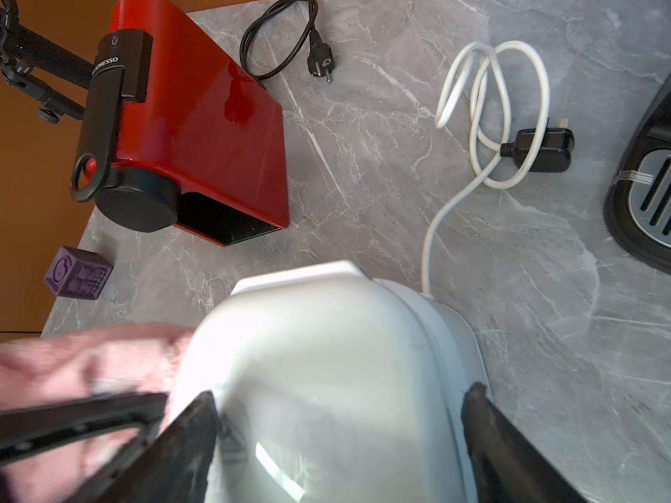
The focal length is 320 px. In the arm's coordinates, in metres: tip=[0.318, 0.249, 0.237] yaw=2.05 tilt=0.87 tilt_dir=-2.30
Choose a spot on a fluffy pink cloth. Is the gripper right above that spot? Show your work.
Fluffy pink cloth: at (27, 373)
Going straight down, the gripper lands at: (343, 409)
Gap right in the image ≈ -0.124 m
Gap up in the image ≈ 0.006 m
Image right, in the arm's axes = (cos(yaw), sin(yaw)) = (cos(2.05), sin(2.05)) = (-0.461, 0.887)
Image up, in the arm's axes = (-sin(yaw), cos(yaw)) = (-0.887, -0.461)
Move = gap right × image right + gap up × image up = -0.124 × (-0.461, 0.887) + 0.006 × (-0.887, -0.461) = (0.052, -0.113) m
Goal = tip + move = (0.318, 0.249) + (0.052, -0.113) = (0.370, 0.136) m
Length of the move = √(0.052² + (-0.113)²) = 0.124 m
Lined up (within 0.02 m)? 0.124 ≥ 0.02, so no
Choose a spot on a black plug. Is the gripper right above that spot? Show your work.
Black plug: at (554, 156)
Going straight down, the gripper lands at: (343, 409)
Gap right in the image ≈ 0.118 m
Gap up in the image ≈ 0.165 m
Image right, in the arm's axes = (cos(yaw), sin(yaw)) = (cos(2.05), sin(2.05)) = (-0.461, 0.887)
Image up, in the arm's axes = (-sin(yaw), cos(yaw)) = (-0.887, -0.461)
Move = gap right × image right + gap up × image up = 0.118 × (-0.461, 0.887) + 0.165 × (-0.887, -0.461) = (-0.201, 0.029) m
Goal = tip + move = (0.318, 0.249) + (-0.201, 0.029) = (0.117, 0.278) m
Length of the move = √((-0.201)² + 0.029²) = 0.203 m
Lined up (within 0.02 m)? 0.203 ≥ 0.02, so no
